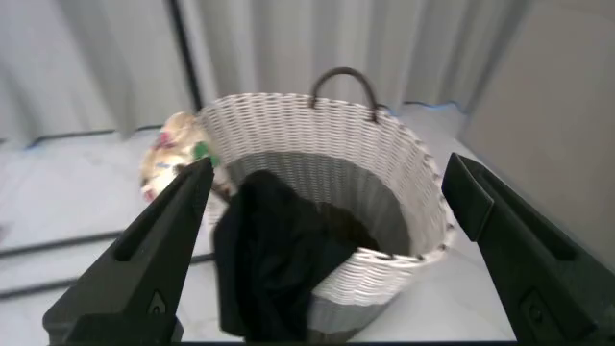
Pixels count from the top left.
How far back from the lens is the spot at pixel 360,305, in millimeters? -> It's about 461 mm away.
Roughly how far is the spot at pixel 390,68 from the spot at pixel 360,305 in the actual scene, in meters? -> About 1.157 m.
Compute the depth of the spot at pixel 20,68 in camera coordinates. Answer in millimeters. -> The depth is 1172 mm.
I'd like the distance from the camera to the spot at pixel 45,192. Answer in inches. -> Roughly 41.3 in.
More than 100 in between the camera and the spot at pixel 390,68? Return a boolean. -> False
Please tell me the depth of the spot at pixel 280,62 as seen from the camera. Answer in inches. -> 50.8 in or so.
